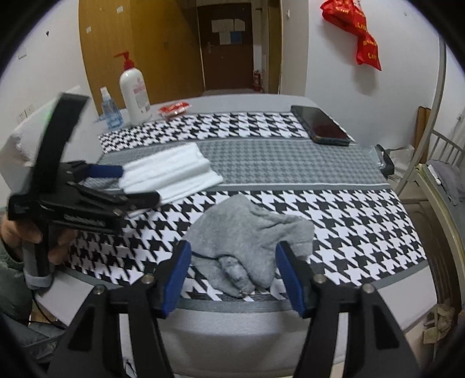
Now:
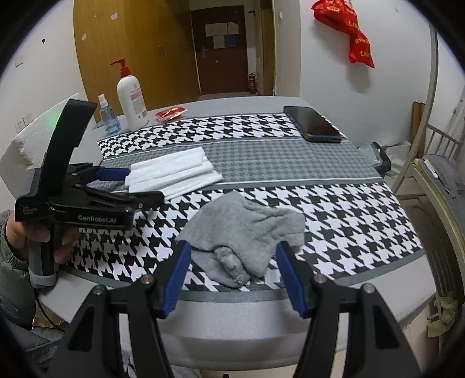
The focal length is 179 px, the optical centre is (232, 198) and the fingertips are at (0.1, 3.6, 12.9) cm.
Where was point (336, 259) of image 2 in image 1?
[343, 269]
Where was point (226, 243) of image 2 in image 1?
[232, 253]
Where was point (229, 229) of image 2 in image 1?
[235, 237]
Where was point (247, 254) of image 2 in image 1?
[253, 264]
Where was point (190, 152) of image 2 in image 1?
[184, 150]
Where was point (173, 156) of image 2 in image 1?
[167, 155]
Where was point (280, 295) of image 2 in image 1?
[285, 305]
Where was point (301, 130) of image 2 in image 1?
[309, 130]
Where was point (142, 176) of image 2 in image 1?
[136, 176]
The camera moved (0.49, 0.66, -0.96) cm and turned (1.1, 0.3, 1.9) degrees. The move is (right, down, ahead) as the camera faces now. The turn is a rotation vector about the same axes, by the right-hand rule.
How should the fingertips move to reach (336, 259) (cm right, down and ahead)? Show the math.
Match in image 1: (343, 269)
Lens distortion: too large to triangulate
Depth ≈ 13.5 cm
Right of the camera ≈ 9.4 cm
Down from the camera ≈ 5.6 cm
From the fingertips = (right, down, depth) - fingertips = (9.4, 5.6, 13.5) - (0.1, 3.6, 12.9) = (9.3, 2.0, 0.6) cm
Between the fingers? no
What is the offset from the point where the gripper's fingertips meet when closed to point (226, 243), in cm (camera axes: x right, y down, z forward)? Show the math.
Match in image 1: (232, 253)
Lens distortion: small
Corrected for the turn = (232, 253) rotated by (-1.1, -0.3, -1.9) degrees = (233, 257)
Disparity in y = 257 - 243 = 14 px
Pixels from centre = 257 - 198 = 59 px
Depth = (focal length · move down - pixels from centre · move ahead) / disparity = (179 · 0.66 - 59 · (-0.96)) / 14 = (118.14 - (-56.64)) / 14 = 174.78 / 14 = 12.5 cm
Right of the camera ≈ -0.5 cm
Down from the camera ≈ 3.3 cm
From the fingertips = (right, down, depth) - fingertips = (-0.5, 3.3, 12.5) - (0.1, 3.6, 12.9) = (-0.6, -0.3, -0.4) cm
Between the fingers? yes
